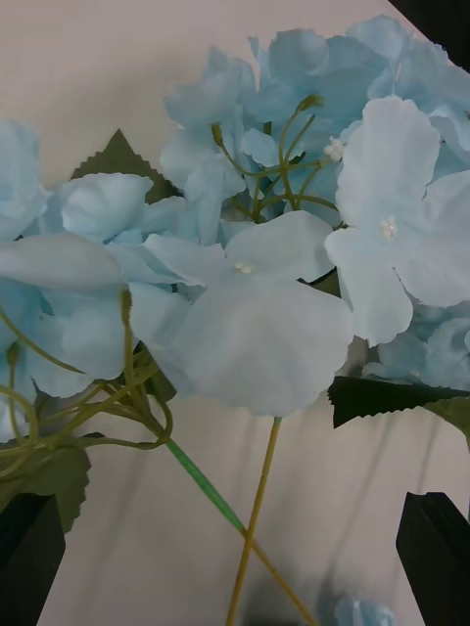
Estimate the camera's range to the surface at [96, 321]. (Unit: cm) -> ~10.5cm.
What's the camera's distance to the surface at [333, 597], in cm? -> ~24.8cm.
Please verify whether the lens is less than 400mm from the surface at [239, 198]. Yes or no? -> Yes.
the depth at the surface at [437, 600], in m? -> ~0.092m.
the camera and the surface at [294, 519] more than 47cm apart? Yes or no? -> No.
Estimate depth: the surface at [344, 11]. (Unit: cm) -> ~22.6cm.
